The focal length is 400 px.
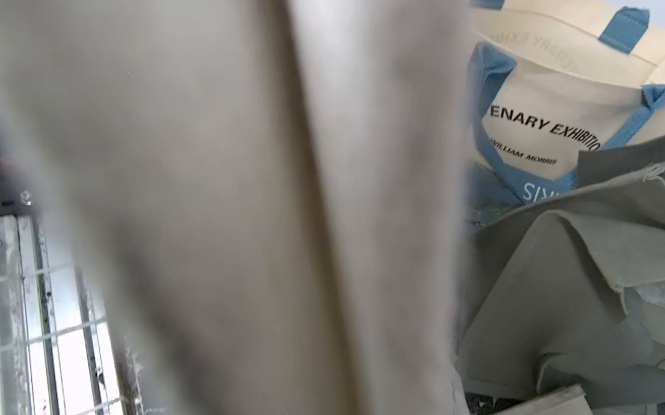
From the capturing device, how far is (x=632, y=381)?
319 millimetres

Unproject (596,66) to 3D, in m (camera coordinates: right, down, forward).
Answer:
(0.295, -0.146, 0.420)

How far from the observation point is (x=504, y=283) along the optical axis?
350 mm

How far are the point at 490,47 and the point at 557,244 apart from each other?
16.4 centimetres

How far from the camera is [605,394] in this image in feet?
1.155

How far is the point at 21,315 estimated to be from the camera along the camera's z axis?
410 millimetres

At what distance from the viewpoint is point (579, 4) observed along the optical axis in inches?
15.94

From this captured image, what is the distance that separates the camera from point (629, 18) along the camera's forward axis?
0.391 meters

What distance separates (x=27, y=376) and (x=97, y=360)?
5.0 cm

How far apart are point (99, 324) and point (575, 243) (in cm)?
43.2

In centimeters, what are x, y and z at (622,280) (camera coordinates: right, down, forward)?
(19.3, 4.5, 23.8)

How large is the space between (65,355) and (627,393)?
20.53 inches

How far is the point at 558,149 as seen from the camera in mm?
387

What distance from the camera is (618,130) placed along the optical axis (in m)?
0.355

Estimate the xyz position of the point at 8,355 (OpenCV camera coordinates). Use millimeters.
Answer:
(-273, 122, 389)

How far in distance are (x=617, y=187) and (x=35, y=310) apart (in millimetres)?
498

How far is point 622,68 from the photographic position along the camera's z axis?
0.411 metres

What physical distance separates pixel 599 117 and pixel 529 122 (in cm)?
6.3
